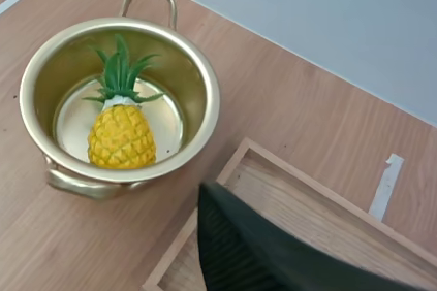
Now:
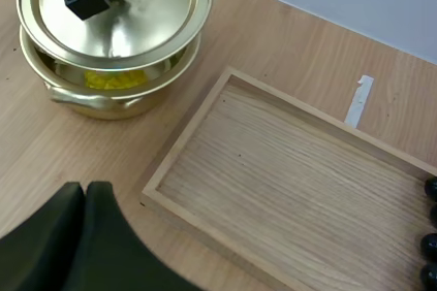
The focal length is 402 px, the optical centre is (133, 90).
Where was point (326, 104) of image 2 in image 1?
[351, 186]
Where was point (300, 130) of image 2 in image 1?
[321, 218]
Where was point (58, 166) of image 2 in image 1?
[51, 241]
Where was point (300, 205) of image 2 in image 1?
out of view
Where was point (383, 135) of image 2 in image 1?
[413, 229]
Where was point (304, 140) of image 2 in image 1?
[325, 231]
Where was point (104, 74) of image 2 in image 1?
moved
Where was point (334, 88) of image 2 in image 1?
[359, 167]
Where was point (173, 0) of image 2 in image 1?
moved
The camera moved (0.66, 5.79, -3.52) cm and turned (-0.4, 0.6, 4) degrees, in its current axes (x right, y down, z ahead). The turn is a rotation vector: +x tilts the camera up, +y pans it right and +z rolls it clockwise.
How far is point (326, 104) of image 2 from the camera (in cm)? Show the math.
Same point in image 1: (351, 186)
Lens distortion: small
Without the rotation = (351, 186) rotated by (0.4, -0.6, -4) degrees = (351, 167)
Shift in y = 167 − 104 = 63 px
Pixels from centre = 167 − 90 = 77 px
Depth = (focal length × move down − pixels from centre × move ahead) / shift = (402 × 5.79 − 77 × (-3.52)) / 63 = (2327.58 − (-271.04)) / 63 = 2598.62 / 63 = 41.2 cm
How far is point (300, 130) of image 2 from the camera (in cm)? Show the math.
Same point in image 1: (321, 218)
Lens distortion: small
Without the rotation = (321, 218) rotated by (0.4, -0.6, -4) degrees = (324, 201)
Shift in y = 201 − 130 = 71 px
Pixels from centre = 201 − 90 = 111 px
Depth = (focal length × move down − pixels from centre × move ahead) / shift = (402 × 5.79 − 111 × (-3.52)) / 71 = (2327.58 − (-390.72)) / 71 = 2718.3 / 71 = 38.3 cm
